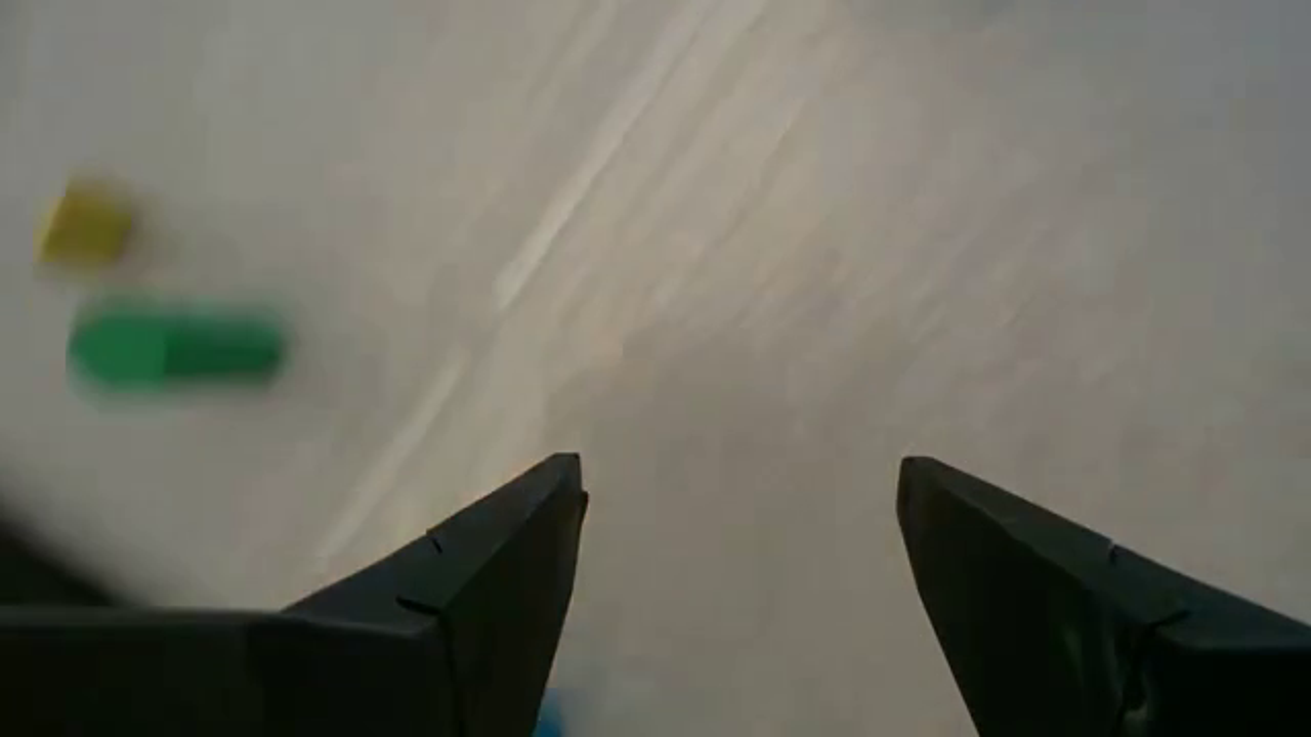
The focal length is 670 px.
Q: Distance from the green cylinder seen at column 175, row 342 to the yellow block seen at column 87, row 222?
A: The straight-line distance between the yellow block seen at column 87, row 222 and the green cylinder seen at column 175, row 342 is 3.2 inches.
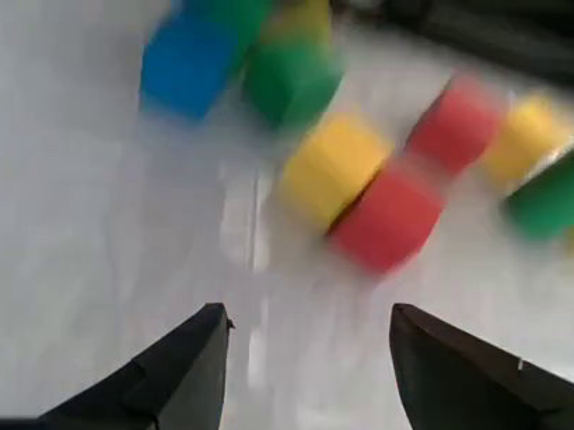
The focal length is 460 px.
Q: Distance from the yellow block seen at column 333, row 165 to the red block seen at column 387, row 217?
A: The straight-line distance between the red block seen at column 387, row 217 and the yellow block seen at column 333, row 165 is 1.1 inches.
